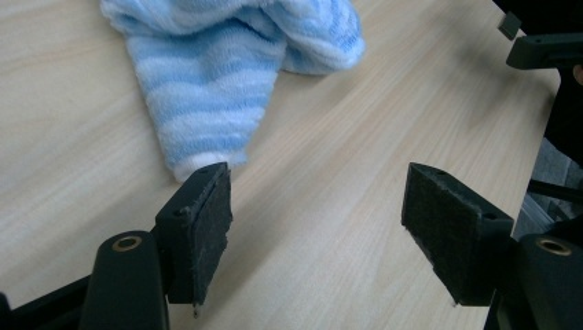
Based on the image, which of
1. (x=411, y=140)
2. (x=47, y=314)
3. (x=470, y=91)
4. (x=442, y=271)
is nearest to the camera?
(x=47, y=314)

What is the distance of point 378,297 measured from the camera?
0.515 ft

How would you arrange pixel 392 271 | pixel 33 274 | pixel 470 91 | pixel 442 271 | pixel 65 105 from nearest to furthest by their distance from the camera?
pixel 442 271, pixel 33 274, pixel 65 105, pixel 392 271, pixel 470 91

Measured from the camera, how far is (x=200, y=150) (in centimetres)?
12.9

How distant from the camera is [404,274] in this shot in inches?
6.62

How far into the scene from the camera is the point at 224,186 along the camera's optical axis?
9.5 cm

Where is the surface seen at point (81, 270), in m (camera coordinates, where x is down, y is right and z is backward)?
(0.041, -0.082, -0.115)

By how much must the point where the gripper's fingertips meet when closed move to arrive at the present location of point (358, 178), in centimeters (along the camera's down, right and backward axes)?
(0.0, 3.1, -6.7)

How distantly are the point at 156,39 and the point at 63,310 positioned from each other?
0.427 feet

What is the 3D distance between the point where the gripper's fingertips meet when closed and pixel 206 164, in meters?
0.050

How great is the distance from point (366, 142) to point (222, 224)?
127mm

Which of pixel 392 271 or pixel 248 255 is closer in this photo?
pixel 248 255

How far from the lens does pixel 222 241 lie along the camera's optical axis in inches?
3.64

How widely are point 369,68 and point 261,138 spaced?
10.9 centimetres

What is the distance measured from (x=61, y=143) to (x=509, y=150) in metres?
0.309

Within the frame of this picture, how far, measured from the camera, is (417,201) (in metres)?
0.094

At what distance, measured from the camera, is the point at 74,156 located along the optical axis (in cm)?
12.9

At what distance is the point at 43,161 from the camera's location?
12.3cm

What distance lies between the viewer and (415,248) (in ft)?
0.582

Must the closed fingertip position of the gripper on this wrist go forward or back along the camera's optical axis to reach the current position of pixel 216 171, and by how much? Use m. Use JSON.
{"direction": "back", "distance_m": 0.021}

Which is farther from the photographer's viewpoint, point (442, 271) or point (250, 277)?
point (250, 277)

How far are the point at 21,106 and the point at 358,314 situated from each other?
0.182 metres

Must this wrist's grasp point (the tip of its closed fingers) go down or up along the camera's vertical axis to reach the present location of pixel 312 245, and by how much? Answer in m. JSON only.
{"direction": "down", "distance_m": 0.034}

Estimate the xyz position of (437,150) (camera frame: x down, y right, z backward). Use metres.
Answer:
(-0.011, 0.106, -0.217)

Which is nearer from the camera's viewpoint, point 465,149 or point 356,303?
point 356,303

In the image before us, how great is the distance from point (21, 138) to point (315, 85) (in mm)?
152

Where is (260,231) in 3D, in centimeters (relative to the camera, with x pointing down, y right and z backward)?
(3.3, -1.5, -14.7)
